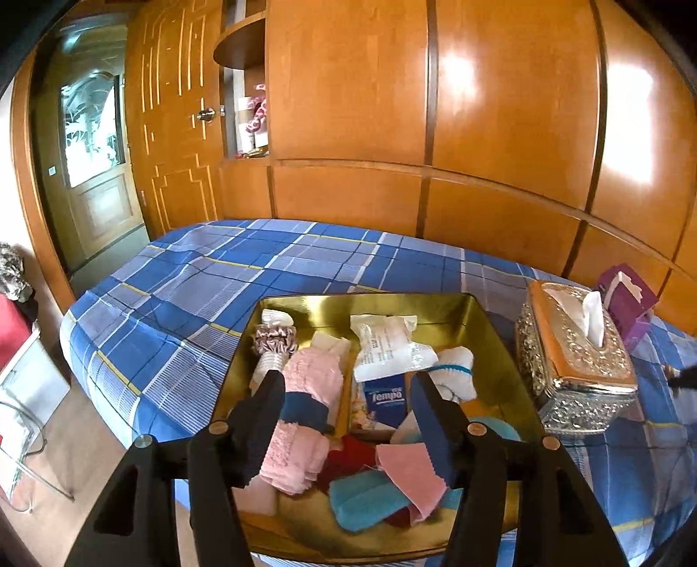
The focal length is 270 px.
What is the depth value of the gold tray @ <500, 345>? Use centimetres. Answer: 25 centimetres
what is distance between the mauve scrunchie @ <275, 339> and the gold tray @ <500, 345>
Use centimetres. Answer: 24 centimetres
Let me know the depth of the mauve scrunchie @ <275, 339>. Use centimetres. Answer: 27 centimetres
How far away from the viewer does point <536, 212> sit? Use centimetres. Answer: 44 centimetres
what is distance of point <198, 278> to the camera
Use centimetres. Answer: 45 centimetres
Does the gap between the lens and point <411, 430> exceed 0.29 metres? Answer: no
